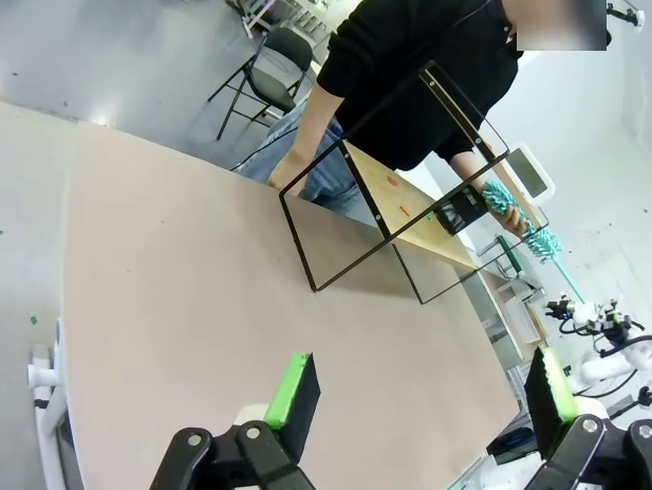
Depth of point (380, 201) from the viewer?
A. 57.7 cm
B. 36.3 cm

A

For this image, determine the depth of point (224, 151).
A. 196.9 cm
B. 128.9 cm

A

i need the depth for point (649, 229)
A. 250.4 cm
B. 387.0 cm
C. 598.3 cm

A

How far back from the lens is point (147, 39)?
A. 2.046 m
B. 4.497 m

A

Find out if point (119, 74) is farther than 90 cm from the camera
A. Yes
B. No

A

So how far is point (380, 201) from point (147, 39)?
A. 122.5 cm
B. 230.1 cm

B

